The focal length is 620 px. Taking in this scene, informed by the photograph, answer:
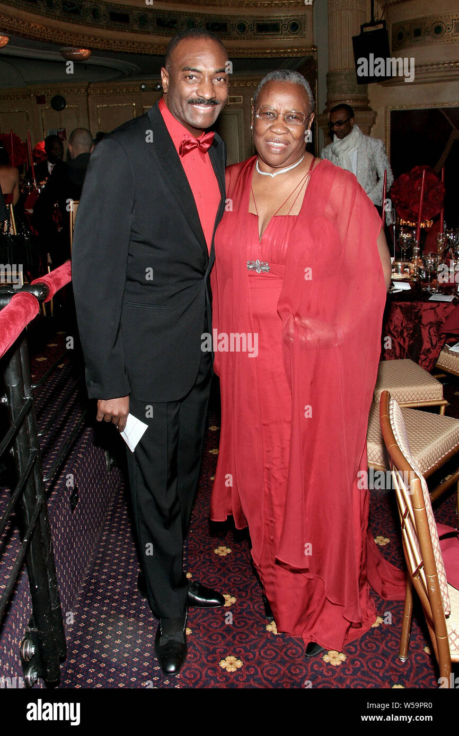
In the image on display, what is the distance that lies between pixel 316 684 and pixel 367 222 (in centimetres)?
139

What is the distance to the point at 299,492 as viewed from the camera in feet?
6.44

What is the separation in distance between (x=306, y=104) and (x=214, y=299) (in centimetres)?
65

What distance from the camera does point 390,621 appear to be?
7.01ft

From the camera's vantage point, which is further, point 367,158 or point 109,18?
point 109,18

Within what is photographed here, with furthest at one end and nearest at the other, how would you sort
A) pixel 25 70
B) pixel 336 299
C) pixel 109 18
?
1. pixel 25 70
2. pixel 109 18
3. pixel 336 299

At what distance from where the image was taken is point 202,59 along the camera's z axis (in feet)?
5.39

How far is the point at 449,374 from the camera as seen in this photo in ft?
11.8

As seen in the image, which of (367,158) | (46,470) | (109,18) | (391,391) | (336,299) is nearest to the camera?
(336,299)

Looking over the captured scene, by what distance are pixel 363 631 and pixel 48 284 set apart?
1521 mm

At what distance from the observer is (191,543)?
265 cm

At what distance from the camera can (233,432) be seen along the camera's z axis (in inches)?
83.1

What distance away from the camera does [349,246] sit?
178 cm

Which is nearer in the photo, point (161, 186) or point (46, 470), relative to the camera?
point (161, 186)

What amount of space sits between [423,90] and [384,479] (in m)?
6.98

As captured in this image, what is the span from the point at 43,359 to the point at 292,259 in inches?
98.3

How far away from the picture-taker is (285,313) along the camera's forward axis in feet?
6.00

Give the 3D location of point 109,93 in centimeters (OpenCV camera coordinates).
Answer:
(-225, -513, 1166)

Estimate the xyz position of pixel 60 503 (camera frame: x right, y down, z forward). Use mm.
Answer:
(-587, 473, 2168)

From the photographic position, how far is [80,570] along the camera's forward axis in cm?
236

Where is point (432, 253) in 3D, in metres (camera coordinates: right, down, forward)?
(1.26, -0.71, 3.87)

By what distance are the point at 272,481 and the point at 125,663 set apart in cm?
74

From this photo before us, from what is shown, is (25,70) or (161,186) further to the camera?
(25,70)
